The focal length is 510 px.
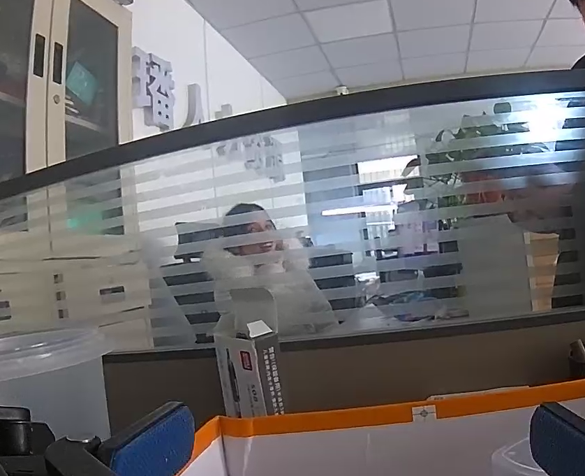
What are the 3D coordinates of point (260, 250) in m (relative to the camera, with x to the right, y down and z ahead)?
(-0.030, 0.012, 0.494)

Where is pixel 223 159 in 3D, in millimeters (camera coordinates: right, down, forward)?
(-68, -77, 505)

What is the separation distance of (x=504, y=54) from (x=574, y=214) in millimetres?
4363

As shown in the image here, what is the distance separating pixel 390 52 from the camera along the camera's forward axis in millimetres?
4077

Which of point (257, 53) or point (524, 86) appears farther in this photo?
point (257, 53)

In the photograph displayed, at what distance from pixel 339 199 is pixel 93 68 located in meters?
1.165

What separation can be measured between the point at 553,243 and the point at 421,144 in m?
0.147

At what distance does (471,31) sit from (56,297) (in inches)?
154.32

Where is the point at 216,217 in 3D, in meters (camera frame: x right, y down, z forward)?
(-0.075, -0.020, 0.507)

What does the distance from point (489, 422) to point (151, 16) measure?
269.4 centimetres

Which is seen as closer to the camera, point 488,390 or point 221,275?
point 488,390

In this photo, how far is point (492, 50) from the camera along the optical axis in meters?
4.050

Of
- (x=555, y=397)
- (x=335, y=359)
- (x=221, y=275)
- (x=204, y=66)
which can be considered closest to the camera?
(x=555, y=397)

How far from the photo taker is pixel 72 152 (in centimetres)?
126.0

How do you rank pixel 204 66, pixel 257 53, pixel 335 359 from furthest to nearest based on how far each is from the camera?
pixel 257 53, pixel 204 66, pixel 335 359

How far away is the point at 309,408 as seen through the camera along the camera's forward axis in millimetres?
465

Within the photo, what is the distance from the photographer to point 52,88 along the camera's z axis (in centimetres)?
115.7

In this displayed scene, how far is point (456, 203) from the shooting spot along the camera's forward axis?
443 millimetres

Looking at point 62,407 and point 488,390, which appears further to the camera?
point 488,390

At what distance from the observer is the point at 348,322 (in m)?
0.470

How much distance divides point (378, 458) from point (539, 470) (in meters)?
0.141

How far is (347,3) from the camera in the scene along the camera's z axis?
10.581 ft

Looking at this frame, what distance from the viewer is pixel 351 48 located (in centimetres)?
396.0
